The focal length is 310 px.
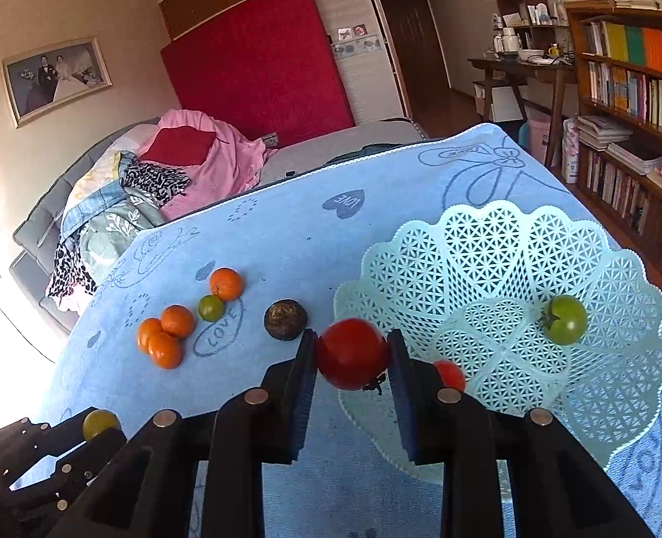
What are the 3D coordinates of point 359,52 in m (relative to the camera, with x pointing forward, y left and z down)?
(2.683, -0.270, -2.320)

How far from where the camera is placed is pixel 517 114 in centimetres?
214.1

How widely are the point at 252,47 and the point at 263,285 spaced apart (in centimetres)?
314.8

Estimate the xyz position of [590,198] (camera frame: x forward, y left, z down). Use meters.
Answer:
(1.257, -1.483, -0.399)

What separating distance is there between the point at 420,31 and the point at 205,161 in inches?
185.35

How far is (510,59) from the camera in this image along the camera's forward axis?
1.373 m

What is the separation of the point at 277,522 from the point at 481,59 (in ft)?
8.711

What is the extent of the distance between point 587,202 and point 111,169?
8.540 feet

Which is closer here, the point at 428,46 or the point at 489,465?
the point at 489,465

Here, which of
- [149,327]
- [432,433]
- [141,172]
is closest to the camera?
[432,433]

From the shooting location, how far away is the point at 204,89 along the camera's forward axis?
2.731m

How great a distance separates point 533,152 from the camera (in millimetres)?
1700

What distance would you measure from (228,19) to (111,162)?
87.48 inches

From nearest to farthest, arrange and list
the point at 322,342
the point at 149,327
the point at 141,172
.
1. the point at 322,342
2. the point at 149,327
3. the point at 141,172

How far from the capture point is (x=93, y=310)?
1.446 ft

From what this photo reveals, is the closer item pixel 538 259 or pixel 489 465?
pixel 489 465

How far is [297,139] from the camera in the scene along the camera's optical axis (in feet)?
9.706

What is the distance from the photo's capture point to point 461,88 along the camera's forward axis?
3.770m

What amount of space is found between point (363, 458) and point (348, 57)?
346.2 centimetres

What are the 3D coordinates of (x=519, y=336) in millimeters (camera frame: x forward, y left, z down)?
(184, -133, 49)

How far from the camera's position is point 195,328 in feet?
1.068

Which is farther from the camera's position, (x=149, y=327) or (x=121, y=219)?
(x=121, y=219)

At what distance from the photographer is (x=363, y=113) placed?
9.919ft
